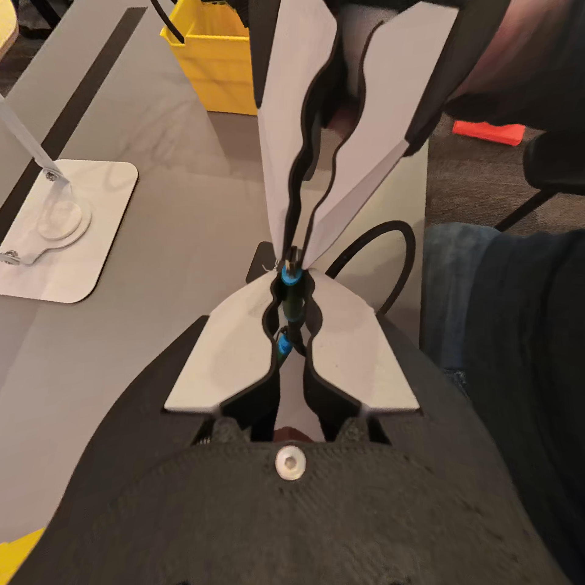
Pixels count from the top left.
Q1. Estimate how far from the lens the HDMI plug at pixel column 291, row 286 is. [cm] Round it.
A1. around 12 centimetres

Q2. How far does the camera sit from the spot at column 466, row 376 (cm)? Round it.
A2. around 26 centimetres

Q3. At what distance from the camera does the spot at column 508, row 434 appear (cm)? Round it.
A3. around 22 centimetres

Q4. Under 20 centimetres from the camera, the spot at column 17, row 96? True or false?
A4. false

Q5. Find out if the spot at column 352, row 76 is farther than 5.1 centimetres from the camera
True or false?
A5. true

